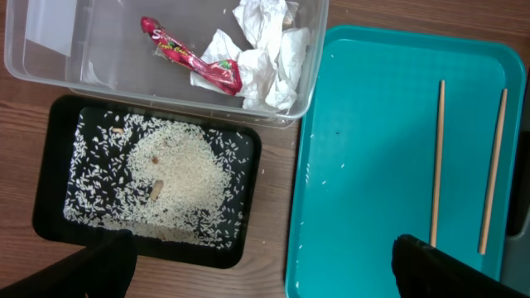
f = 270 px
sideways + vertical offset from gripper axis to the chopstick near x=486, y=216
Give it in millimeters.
right 319 millimeters; down 184 millimeters
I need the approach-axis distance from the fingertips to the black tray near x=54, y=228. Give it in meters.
0.213 meters
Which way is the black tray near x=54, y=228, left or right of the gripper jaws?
left
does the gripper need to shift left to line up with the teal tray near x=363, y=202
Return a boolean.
false
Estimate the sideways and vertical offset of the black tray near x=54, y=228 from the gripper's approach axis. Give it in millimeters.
left 295 millimeters; down 189 millimeters
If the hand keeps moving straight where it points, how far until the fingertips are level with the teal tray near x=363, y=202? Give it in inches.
9.5 inches
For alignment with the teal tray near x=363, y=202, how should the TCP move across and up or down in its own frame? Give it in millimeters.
right 139 millimeters; down 165 millimeters
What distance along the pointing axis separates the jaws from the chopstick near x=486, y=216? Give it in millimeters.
233 millimeters
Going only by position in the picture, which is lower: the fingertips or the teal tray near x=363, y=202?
the fingertips
